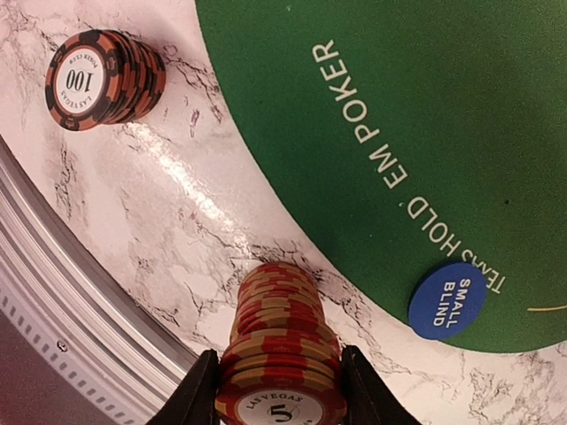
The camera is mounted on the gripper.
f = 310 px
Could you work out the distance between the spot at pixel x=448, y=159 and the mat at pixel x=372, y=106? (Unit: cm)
4.4 cm
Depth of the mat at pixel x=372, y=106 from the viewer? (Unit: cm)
12.3 cm
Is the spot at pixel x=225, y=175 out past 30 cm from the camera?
No
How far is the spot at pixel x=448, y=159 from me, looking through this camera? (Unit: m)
0.126 m
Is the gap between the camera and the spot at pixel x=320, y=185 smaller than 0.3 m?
Yes
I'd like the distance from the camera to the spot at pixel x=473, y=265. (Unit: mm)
135 mm
